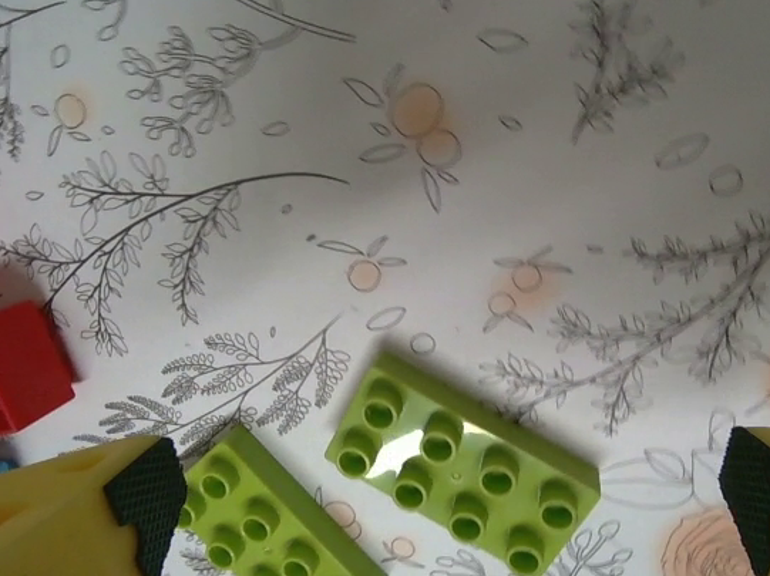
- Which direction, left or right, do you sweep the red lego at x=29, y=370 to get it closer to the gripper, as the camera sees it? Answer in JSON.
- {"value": "right"}
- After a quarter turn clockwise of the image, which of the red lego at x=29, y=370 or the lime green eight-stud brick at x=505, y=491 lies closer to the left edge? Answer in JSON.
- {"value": "the lime green eight-stud brick"}
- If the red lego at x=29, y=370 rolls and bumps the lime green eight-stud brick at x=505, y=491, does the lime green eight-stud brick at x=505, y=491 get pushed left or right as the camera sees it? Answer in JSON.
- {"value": "right"}
